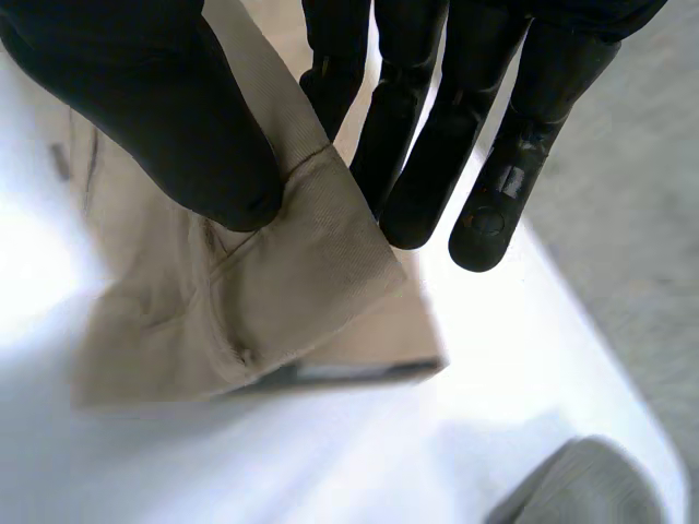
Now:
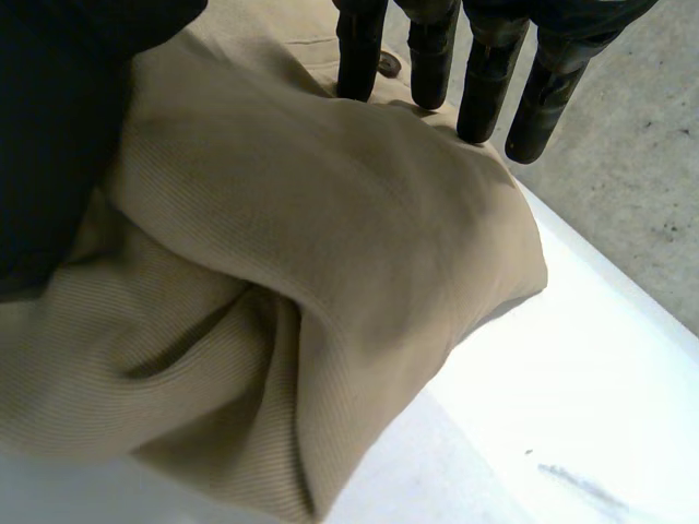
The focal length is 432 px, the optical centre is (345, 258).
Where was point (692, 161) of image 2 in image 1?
[586, 103]
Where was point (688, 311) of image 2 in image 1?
[551, 239]
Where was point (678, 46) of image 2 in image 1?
out of view
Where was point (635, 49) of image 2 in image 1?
out of view
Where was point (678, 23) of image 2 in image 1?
out of view
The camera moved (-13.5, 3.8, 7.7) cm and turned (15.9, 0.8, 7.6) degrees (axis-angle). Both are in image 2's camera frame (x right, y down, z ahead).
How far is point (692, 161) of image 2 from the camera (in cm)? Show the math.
Same point in image 1: (586, 103)
Lens distortion: small
Corrected for the turn = (586, 103) rotated by (-15.9, -0.8, -7.6) degrees = (549, 202)
Parallax in x = 549 - 692 = -143 px
Pixels from centre = 549 - 345 = 204 px
Depth = (focal length × move right - pixels from centre × move ahead) / parallax = (432 × (-13.5) - 204 × 7.7) / (-143) = (-5832 - 1570.8) / (-143) = -7402.8 / (-143) = 51.8 cm
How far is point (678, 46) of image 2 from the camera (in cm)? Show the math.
Same point in image 1: out of view, so can't triangulate
Depth by eye ≈ 51.1 cm
